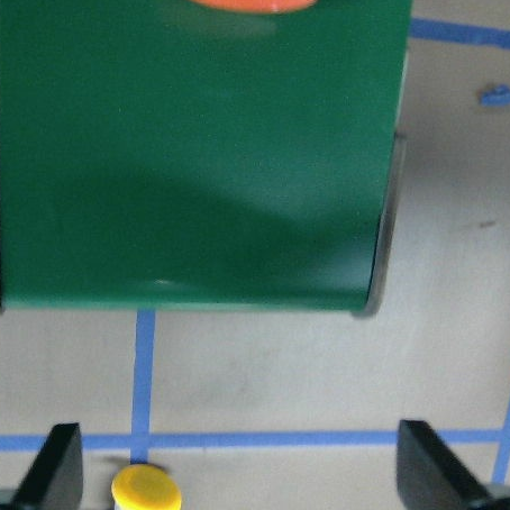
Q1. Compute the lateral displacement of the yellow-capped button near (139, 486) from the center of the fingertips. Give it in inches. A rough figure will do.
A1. 2 left

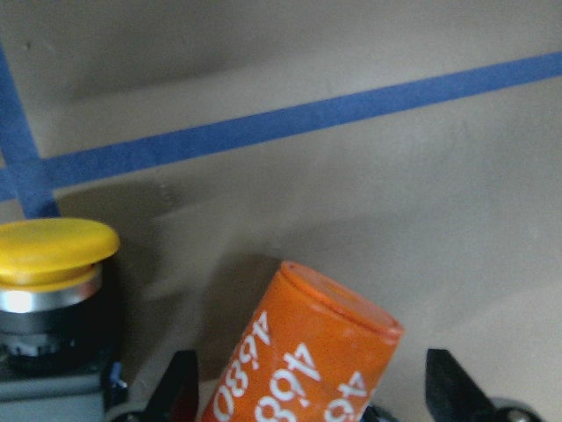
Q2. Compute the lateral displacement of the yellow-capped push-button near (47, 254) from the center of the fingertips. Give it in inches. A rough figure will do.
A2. 3 left

